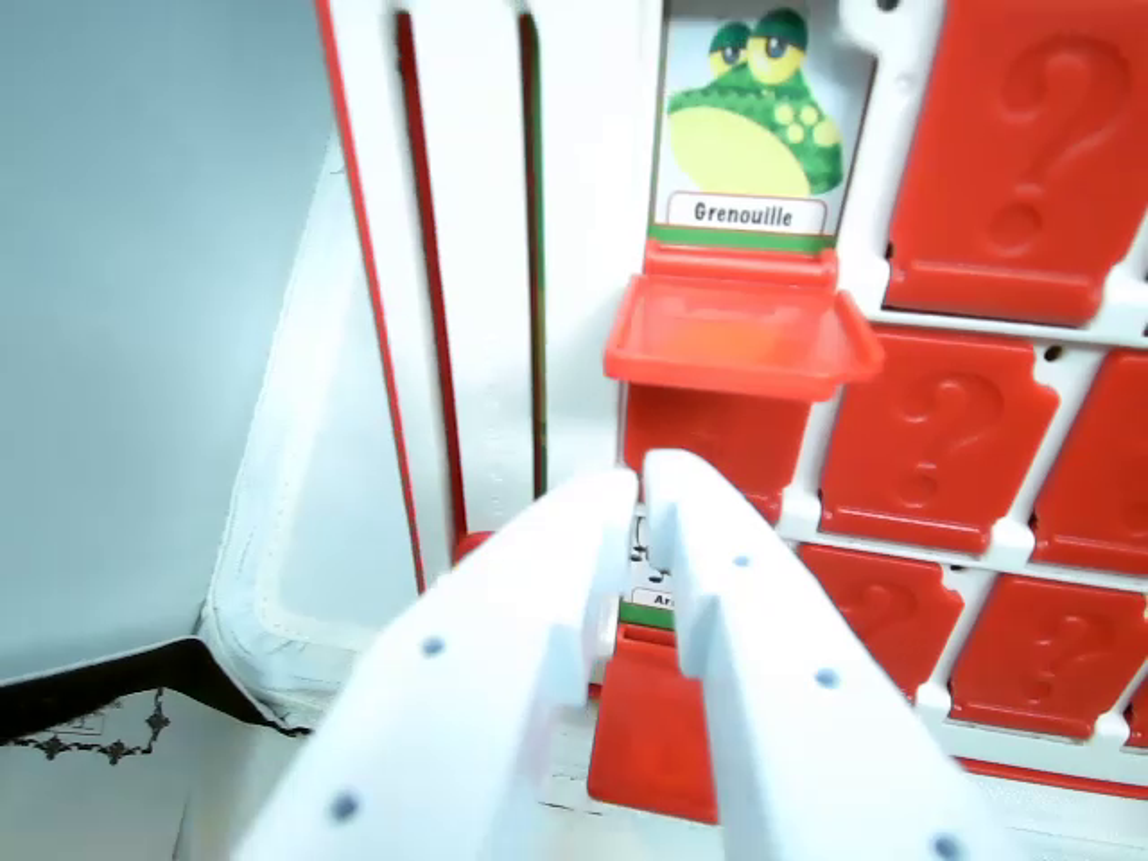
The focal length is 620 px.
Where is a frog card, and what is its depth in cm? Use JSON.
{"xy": [763, 97], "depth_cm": 7.9}
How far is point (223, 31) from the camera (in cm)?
14.5
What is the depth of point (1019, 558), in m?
0.098
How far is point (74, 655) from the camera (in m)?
0.118
